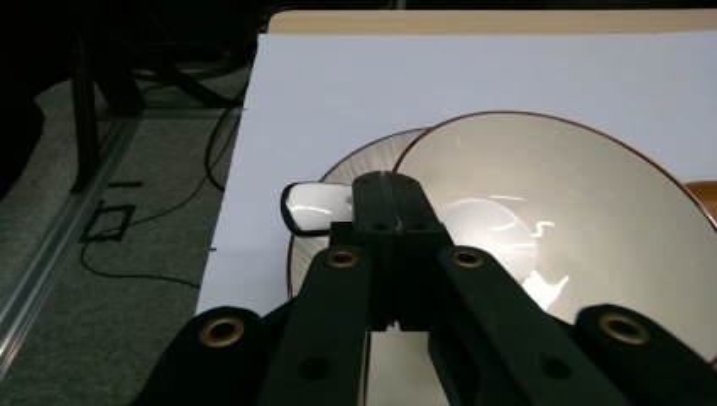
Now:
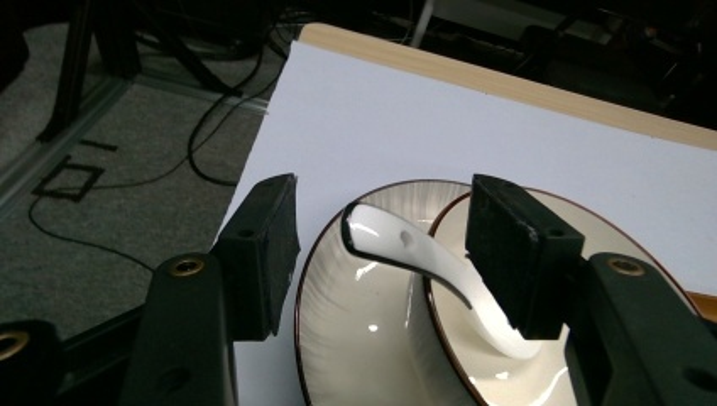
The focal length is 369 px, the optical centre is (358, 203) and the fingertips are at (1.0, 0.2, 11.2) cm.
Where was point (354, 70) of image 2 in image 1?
[324, 46]
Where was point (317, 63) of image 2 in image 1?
[288, 50]
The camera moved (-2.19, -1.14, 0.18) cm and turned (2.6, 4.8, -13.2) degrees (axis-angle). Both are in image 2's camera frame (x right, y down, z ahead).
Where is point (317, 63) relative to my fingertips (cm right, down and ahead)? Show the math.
Match in image 1: (288, 50)
Lens distortion: small
Corrected for the turn = (288, 50) rotated by (-2.6, -4.8, 13.2) degrees = (292, 52)
Disparity in x = 292 − 317 = -25 px
Pixels from centre = 292 − 358 = -66 px
Depth = (focal length × move right − pixels from centre × move ahead) / disparity = (369 × (-2.19) − (-66) × 0.18) / (-25) = (-808.11 − (-11.88)) / (-25) = -796.23 / (-25) = 31.8 cm
Right of the camera = (x − centre x) × depth / focal length = (317 − 358) × 31.8 / 369 = -3.5 cm
Down from the camera = (y − centre y) × depth / focal length = (63 − 203) × 31.8 / 369 = -12.1 cm
From the fingertips = (right, down, depth) − fingertips = (-3.5, -12.1, 31.8) − (1.0, 0.2, 11.2) = (-4.5, -12.3, 20.6) cm
Would the fingertips close on that exact spot? no
